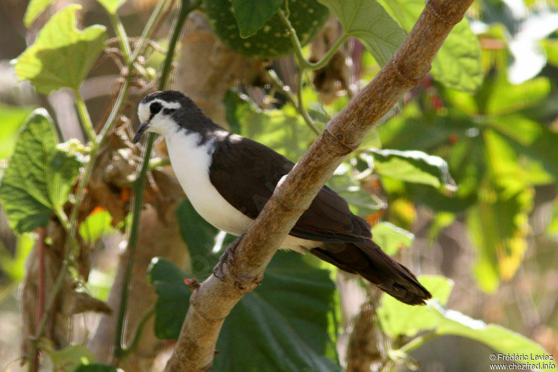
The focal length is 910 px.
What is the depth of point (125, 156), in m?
0.76
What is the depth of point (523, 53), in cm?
92.4
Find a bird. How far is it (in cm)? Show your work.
Position in the image: (251, 184)
Opposite edges: (139, 110), (425, 300)
Size in the image = √((425 − 139)² + (300 − 110)²) = 343 px
Real size ≈ 25.5 cm
Distance from the camera = focal length × real size ÷ size in the image = 910 × 25.5 ÷ 343 = 67.7 cm
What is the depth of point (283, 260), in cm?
77.6
